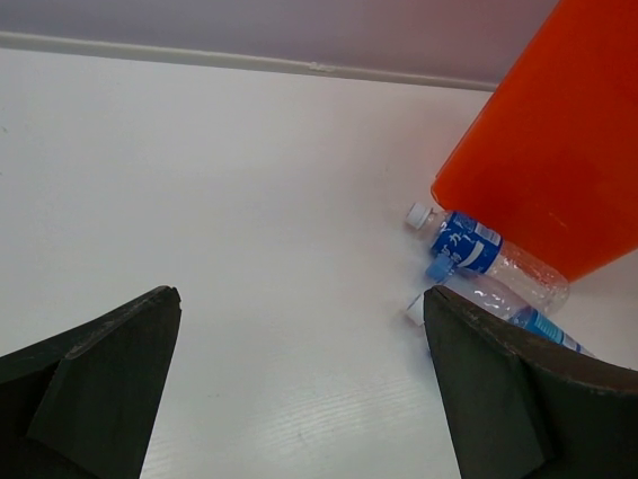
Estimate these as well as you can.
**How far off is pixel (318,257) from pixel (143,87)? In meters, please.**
Pixel (143,87) and pixel (318,257) sit about 0.320 meters from each other.

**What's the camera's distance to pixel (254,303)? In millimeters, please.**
From the viewpoint of this photo, pixel (254,303) is 450 millimeters away.

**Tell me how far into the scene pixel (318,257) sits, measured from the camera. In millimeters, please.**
From where the picture was taken, pixel (318,257) is about 507 millimeters away.

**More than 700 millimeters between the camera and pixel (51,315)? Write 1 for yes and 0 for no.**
0

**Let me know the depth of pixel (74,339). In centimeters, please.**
The distance between the lens and pixel (74,339) is 9.7 centimeters.

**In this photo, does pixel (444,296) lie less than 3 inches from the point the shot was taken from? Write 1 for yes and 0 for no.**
0

